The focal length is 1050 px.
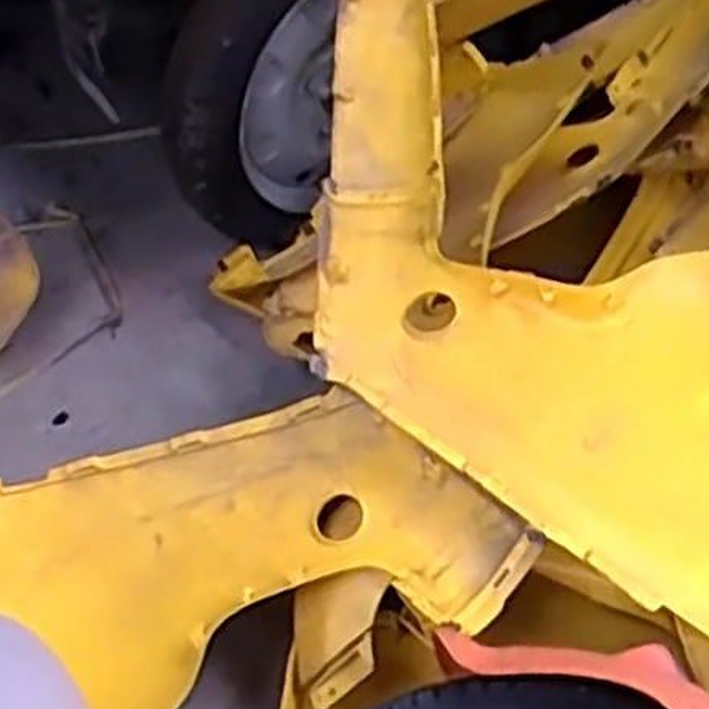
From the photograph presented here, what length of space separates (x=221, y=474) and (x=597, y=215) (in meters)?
0.562

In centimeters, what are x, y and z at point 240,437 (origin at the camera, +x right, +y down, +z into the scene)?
(-10.3, 7.5, 93.1)

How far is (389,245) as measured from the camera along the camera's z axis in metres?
0.978

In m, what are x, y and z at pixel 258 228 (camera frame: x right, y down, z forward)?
(-0.128, -0.164, 1.380)

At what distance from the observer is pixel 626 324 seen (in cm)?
88.2

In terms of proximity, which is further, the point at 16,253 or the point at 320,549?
the point at 16,253

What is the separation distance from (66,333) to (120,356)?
7.0cm

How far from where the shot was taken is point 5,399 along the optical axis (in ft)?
3.829

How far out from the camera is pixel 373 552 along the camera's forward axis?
33.96 inches

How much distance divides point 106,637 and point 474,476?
342 mm

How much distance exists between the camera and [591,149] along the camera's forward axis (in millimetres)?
1231

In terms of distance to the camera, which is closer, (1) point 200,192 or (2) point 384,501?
(2) point 384,501

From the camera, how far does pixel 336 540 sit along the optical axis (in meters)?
0.877

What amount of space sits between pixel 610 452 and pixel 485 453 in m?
0.098

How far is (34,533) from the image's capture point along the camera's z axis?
955 mm

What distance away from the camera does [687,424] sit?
0.845m

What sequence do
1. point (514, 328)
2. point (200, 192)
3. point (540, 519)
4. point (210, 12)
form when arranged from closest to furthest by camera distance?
point (540, 519)
point (514, 328)
point (210, 12)
point (200, 192)

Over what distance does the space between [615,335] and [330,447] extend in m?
0.252

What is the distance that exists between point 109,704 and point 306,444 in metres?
0.274

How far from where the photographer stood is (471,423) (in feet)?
2.816

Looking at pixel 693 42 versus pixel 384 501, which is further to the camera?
pixel 693 42

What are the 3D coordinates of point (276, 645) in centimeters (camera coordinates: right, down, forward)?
(-6.9, 25.7, 90.2)

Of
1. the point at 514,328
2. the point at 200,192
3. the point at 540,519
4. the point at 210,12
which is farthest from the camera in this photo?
the point at 200,192
